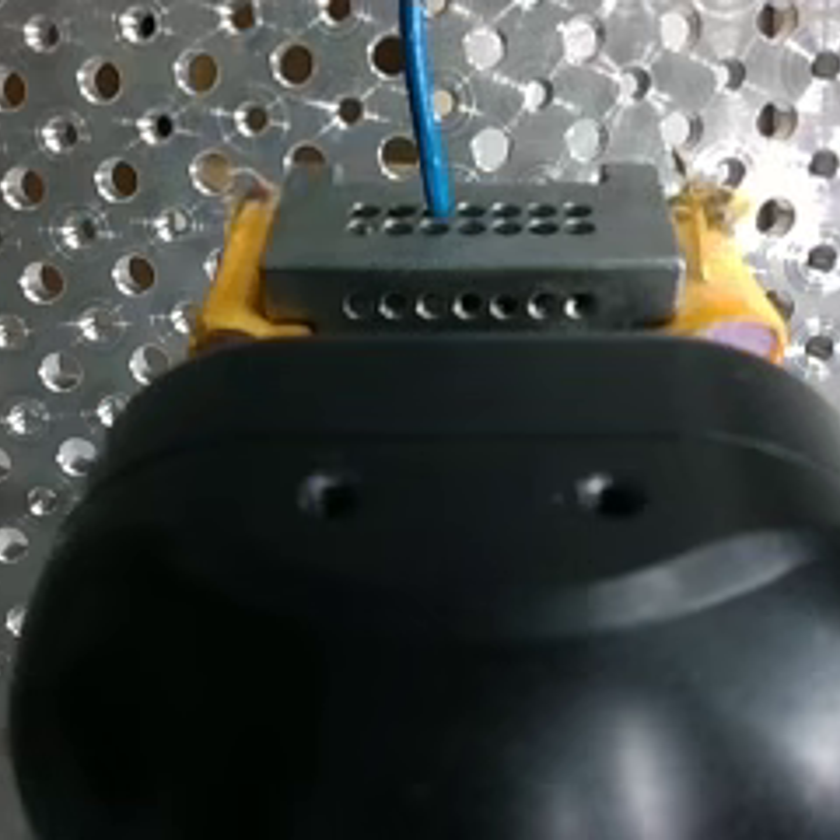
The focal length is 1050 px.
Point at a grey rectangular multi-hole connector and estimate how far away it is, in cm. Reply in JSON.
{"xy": [554, 253], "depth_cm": 11.9}
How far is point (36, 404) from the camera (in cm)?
23.9
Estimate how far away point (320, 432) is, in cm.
8.2
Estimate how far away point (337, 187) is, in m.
0.13
